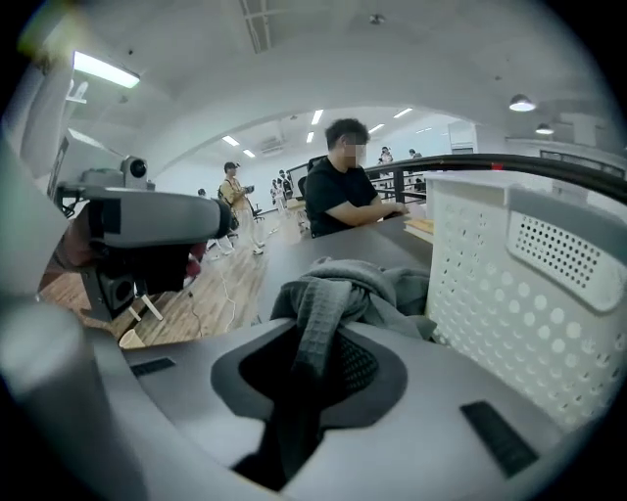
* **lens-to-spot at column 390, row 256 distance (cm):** 35.9
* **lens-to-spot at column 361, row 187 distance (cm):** 84.6
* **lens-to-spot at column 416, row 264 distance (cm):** 30.2
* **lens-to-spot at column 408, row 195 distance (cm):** 89.9
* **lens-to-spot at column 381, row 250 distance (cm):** 39.5
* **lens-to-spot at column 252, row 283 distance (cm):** 184.2
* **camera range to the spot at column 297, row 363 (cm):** 8.2
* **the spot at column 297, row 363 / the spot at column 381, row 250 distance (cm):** 37.8
